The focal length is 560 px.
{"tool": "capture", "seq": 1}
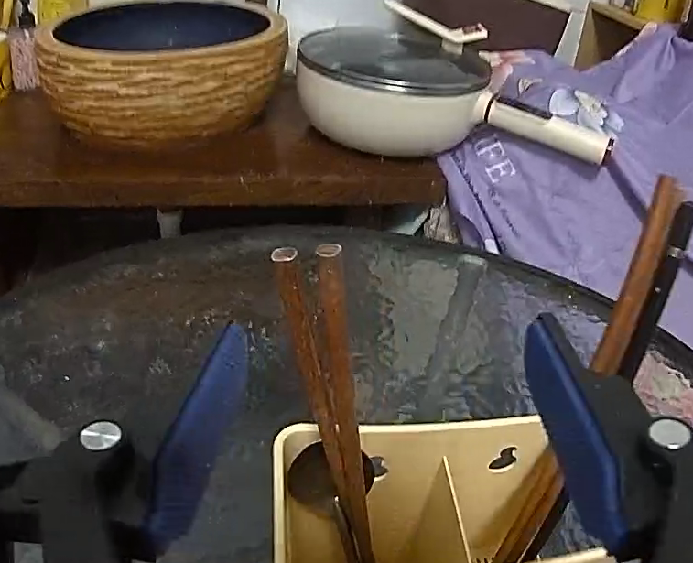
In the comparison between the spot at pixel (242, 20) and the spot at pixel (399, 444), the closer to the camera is the spot at pixel (399, 444).
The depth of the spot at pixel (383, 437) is 23 centimetres.
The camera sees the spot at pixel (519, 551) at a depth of 26 centimetres.
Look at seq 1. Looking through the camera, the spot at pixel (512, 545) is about 26 centimetres away.
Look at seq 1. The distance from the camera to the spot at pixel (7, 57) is 79 centimetres.
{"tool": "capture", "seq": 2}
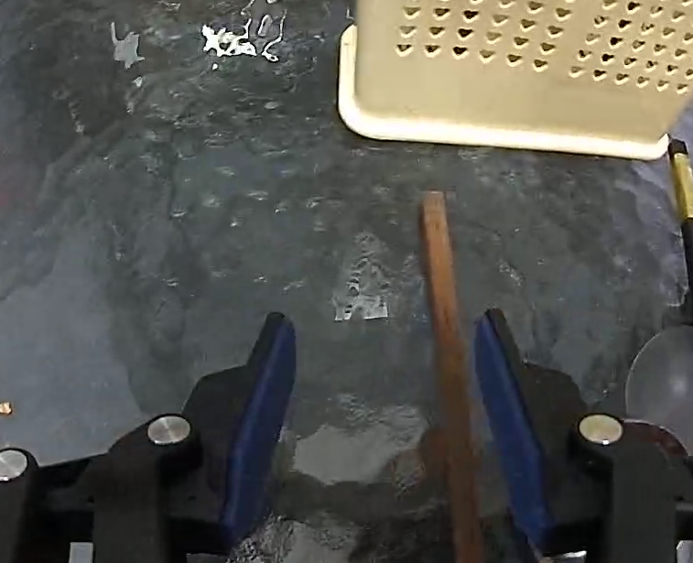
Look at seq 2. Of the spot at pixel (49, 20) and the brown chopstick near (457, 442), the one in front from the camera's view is the brown chopstick near (457, 442).
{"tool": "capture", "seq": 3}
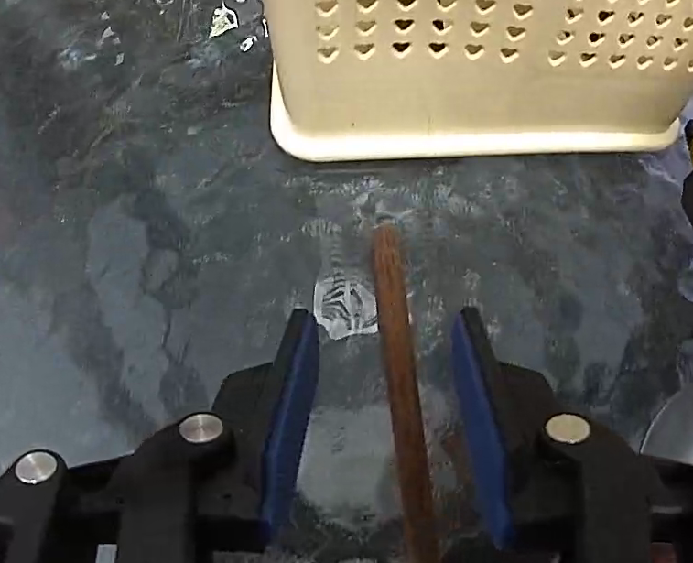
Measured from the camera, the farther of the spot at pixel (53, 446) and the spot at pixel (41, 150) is the spot at pixel (41, 150).
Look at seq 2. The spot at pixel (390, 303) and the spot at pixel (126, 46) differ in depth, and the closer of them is the spot at pixel (390, 303).
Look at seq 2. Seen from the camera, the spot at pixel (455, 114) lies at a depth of 18 centimetres.
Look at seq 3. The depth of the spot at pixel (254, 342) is 14 centimetres.
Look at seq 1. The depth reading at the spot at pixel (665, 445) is 8 centimetres.
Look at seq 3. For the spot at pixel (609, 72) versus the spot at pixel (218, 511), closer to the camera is the spot at pixel (218, 511).
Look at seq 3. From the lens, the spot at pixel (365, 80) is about 13 centimetres away.
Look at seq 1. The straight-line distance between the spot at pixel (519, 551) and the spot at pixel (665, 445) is 22 centimetres.
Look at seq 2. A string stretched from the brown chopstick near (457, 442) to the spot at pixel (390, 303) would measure 4 centimetres.
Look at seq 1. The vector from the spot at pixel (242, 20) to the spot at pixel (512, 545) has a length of 85 centimetres.
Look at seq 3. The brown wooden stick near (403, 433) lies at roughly 13 centimetres from the camera.
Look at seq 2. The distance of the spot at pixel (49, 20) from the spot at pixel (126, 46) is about 5 centimetres.
